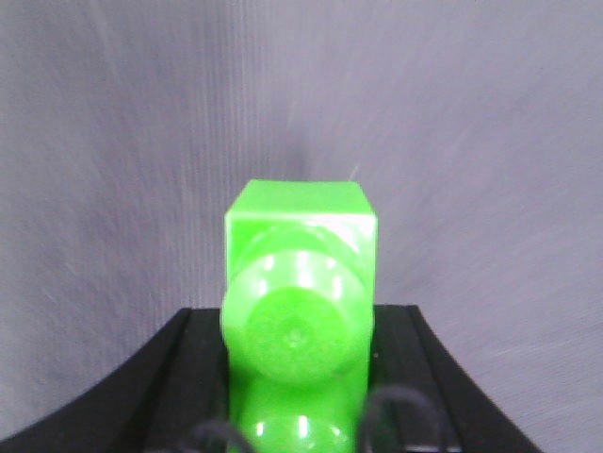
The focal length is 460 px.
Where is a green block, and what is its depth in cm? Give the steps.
Position in the image: (302, 238)
Opposite edges: (221, 314), (372, 320)
Size in the image = √((372 - 221)² + (320 - 314)²) = 151 px
Physical size ≈ 3.0 cm
Depth = focal length × physical size / size in the image = 460 × 3.0 / 151 = 9.1 cm
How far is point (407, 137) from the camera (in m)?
0.18
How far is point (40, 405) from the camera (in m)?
0.20
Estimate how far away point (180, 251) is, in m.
0.19
